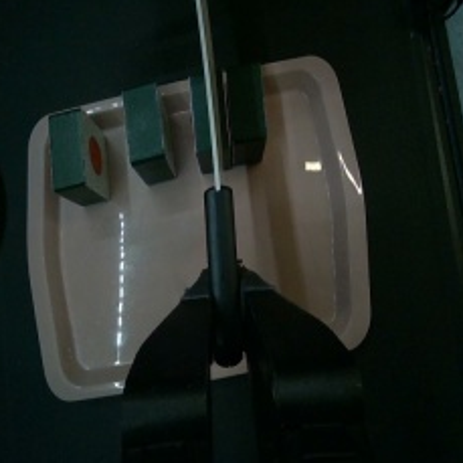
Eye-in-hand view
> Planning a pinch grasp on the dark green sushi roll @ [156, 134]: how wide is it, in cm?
2.4 centimetres
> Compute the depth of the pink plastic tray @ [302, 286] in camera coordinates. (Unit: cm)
Depth: 20.8 centimetres.
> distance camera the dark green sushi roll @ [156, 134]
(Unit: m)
Roughly 0.186 metres.
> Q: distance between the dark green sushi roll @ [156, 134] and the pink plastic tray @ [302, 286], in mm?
~117 millimetres
